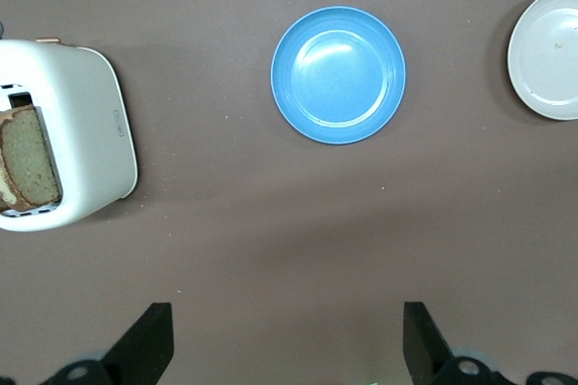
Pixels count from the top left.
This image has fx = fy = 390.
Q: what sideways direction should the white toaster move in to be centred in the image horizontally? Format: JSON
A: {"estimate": "right"}
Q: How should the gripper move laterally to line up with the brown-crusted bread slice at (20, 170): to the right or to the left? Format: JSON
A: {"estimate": "left"}
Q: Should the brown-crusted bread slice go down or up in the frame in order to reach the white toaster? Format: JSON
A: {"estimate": "up"}
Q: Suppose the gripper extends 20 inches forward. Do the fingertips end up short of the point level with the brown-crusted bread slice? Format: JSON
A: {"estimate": false}
